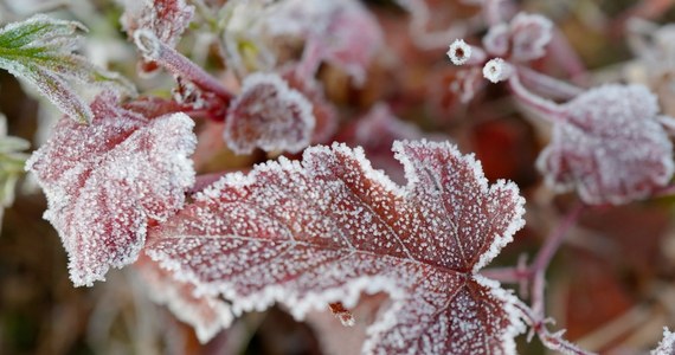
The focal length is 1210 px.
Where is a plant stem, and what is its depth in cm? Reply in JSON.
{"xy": [548, 257], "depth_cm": 21.8}
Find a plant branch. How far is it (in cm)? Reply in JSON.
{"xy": [178, 64], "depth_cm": 18.1}
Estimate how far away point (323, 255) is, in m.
0.170
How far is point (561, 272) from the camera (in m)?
0.269
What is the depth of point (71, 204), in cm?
17.7
